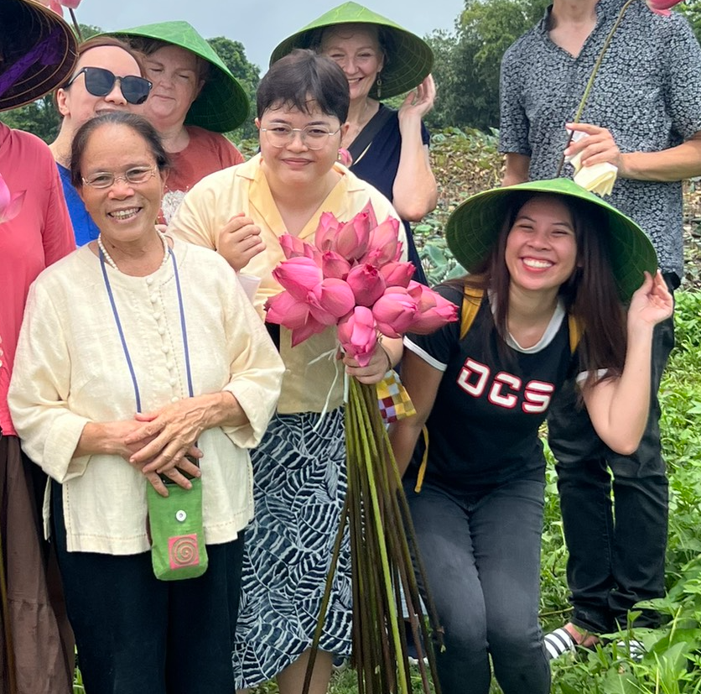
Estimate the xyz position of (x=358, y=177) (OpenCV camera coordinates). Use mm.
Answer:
(16, -435, 3120)

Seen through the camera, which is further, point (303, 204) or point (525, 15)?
point (525, 15)

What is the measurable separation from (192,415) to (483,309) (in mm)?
973

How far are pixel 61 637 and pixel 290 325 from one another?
2.80 feet

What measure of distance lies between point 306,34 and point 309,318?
42.1 inches

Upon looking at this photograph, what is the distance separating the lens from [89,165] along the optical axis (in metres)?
2.38

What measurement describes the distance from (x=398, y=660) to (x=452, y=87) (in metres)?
30.0

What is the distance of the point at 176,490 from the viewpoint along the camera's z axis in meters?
2.36

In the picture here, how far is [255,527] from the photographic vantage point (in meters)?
2.78

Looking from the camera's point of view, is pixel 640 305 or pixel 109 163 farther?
pixel 640 305

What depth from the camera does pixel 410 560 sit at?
2786 millimetres

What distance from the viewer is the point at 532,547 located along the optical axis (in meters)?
3.06

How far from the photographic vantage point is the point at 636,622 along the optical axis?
11.5 ft

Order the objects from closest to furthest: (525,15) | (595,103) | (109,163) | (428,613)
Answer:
(109,163), (428,613), (595,103), (525,15)

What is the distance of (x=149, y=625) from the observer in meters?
2.45

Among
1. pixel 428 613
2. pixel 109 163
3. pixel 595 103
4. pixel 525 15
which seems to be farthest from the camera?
pixel 525 15

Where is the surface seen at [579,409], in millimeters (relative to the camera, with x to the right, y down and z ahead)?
(666, 188, 3566)

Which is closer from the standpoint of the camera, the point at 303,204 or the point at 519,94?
the point at 303,204

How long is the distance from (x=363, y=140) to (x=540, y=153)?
67 centimetres

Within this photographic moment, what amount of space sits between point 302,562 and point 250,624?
0.19 m

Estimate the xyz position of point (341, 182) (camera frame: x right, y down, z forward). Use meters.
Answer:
(-0.02, -0.38, 2.81)

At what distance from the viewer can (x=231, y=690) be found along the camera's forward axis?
101 inches

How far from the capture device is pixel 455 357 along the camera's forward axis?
3.04m
